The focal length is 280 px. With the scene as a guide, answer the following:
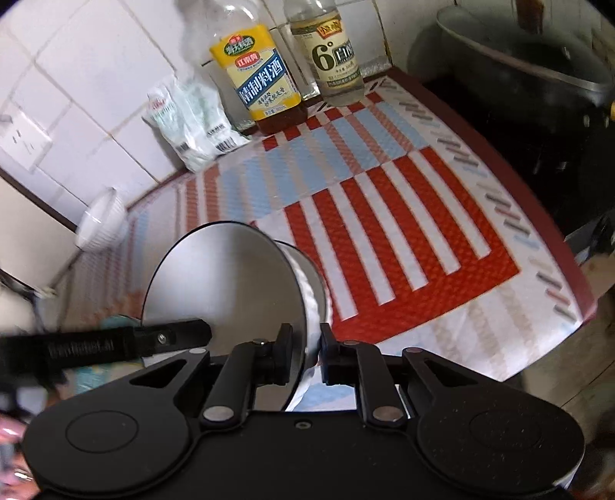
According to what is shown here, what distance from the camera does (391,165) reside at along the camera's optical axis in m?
0.288

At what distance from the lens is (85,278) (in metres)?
0.424

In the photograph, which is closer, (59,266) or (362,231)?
(362,231)

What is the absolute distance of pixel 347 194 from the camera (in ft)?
0.954

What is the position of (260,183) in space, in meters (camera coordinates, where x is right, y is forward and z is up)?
(-0.054, 0.343, 0.102)

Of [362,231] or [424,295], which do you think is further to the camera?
[362,231]

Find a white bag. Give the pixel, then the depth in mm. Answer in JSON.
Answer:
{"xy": [188, 123], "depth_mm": 344}

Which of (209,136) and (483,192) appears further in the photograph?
(209,136)

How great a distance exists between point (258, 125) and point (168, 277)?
0.301 m

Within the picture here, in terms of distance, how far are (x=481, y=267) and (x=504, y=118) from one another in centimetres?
19.2

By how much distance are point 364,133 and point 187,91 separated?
0.830 ft

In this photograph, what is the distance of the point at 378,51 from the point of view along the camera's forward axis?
1.129 ft

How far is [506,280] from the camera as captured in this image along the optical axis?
0.658 feet

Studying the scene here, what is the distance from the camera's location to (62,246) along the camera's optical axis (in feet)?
1.402

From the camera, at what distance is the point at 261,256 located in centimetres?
13.9

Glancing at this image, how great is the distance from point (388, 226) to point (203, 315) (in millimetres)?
186

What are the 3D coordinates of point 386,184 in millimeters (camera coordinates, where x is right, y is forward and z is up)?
(86, 279, 84)

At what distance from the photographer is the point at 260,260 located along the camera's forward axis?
14.0cm
